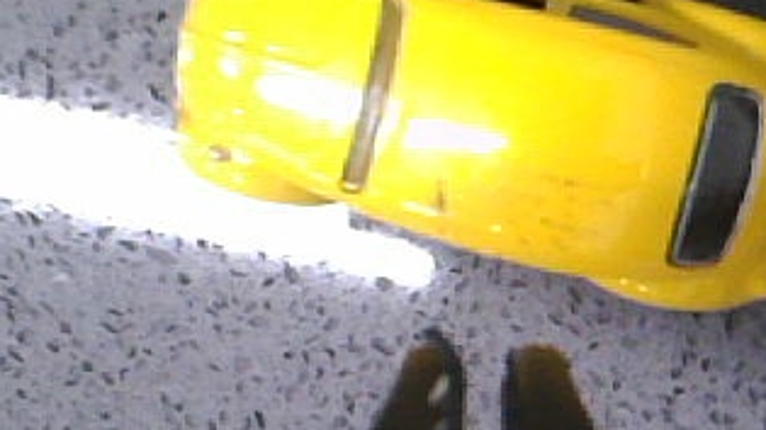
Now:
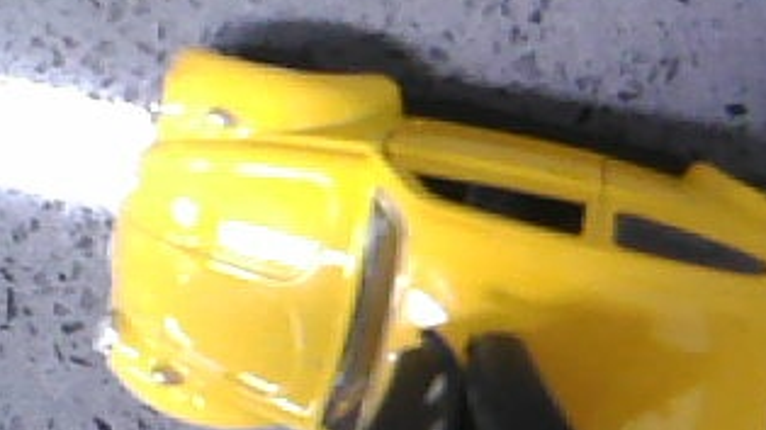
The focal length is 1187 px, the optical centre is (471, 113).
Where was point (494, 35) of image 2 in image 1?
out of view
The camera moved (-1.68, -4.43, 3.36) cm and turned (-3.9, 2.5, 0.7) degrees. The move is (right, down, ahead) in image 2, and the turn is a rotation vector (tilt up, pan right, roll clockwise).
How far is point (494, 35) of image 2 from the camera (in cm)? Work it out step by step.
In image 1: out of view, so can't triangulate
Depth by eye ≈ 15.9 cm
